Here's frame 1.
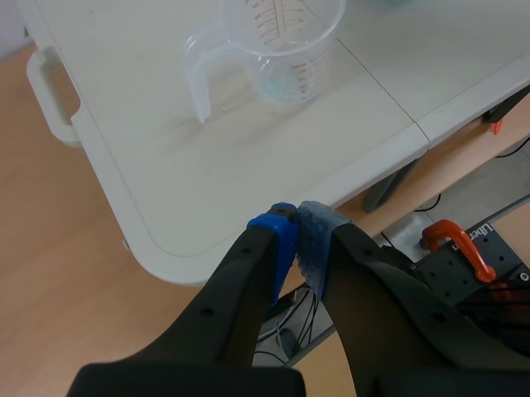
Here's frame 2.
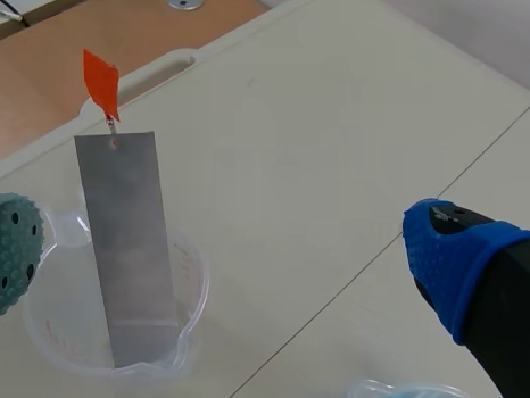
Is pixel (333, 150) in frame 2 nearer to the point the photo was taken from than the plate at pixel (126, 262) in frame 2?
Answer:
No.
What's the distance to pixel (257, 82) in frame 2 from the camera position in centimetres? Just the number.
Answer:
44.0
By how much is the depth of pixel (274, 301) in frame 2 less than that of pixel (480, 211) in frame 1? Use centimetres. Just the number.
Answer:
91.6
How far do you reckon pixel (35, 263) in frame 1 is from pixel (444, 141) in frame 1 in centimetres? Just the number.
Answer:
70.0
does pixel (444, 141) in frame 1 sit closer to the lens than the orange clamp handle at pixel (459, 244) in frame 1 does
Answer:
No.
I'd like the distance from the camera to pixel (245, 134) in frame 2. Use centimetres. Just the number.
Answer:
40.6
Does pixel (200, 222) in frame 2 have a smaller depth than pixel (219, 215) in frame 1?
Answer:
No.
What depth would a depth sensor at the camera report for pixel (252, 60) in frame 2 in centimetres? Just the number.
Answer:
45.6
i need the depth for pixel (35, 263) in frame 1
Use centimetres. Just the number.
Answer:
54.0
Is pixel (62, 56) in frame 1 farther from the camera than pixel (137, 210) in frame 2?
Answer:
Yes.
